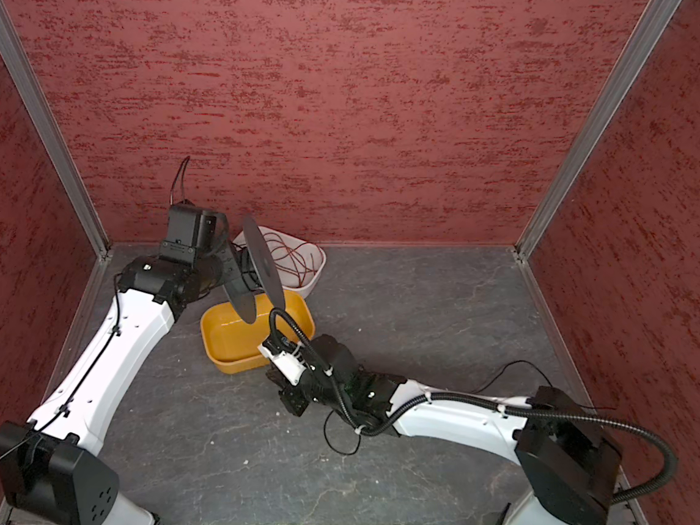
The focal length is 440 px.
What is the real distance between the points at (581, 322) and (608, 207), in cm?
26.8
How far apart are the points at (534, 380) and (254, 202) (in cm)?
78.9
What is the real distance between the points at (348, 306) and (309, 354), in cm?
47.5
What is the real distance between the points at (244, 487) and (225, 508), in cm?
4.9
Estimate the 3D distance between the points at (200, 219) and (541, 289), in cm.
100.6
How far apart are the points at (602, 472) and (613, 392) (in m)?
0.58
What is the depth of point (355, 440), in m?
0.90
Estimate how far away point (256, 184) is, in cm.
110.7
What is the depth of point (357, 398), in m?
0.65
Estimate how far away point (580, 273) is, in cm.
104.5
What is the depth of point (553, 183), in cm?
108.7
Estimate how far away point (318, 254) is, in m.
1.13
